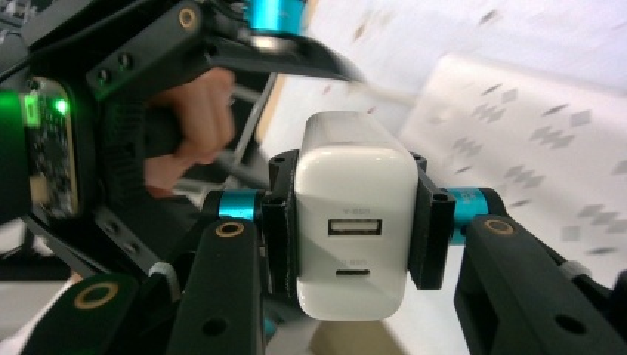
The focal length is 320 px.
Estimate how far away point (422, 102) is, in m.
0.251
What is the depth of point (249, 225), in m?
0.075
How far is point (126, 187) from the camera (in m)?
0.130
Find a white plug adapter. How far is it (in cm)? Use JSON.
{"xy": [355, 179], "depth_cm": 8.4}
